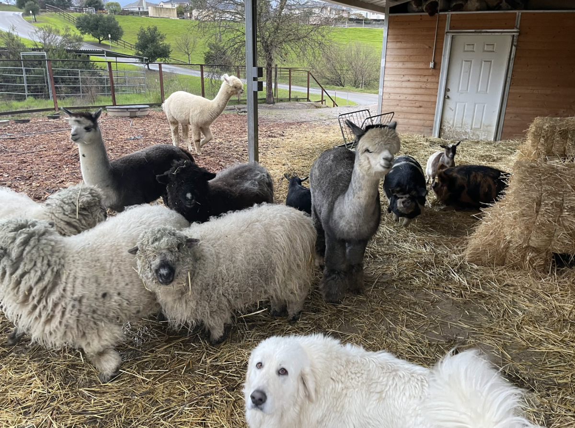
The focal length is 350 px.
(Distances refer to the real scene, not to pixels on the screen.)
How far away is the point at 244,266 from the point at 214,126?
681 cm

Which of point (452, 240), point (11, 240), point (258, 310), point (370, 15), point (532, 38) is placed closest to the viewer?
point (11, 240)

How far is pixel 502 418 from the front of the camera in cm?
148

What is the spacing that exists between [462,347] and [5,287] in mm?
3732

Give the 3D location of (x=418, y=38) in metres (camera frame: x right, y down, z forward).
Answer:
(4.23, -5.67, 11.41)

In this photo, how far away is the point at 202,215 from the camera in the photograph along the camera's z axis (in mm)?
3965

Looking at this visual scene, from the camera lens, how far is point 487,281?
4129mm

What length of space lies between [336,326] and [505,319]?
5.54 feet

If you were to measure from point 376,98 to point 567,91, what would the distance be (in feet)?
45.3

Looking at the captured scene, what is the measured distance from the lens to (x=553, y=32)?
9914 millimetres

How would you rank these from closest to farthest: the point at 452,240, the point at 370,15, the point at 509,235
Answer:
1. the point at 509,235
2. the point at 452,240
3. the point at 370,15

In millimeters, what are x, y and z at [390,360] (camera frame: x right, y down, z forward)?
(626, 888, 2135)

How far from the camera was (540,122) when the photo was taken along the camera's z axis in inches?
232

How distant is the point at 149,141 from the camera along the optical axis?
6.87 m

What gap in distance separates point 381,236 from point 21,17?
614 centimetres

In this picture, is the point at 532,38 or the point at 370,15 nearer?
the point at 532,38

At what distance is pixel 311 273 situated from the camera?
3535mm

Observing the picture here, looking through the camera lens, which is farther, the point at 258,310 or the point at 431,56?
the point at 431,56

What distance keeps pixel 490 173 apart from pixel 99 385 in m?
6.30

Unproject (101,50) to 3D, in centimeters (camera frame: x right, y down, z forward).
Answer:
(-329, -289, 621)

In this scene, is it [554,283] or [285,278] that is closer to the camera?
[285,278]

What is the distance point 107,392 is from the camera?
2611mm

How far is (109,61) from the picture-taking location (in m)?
6.17
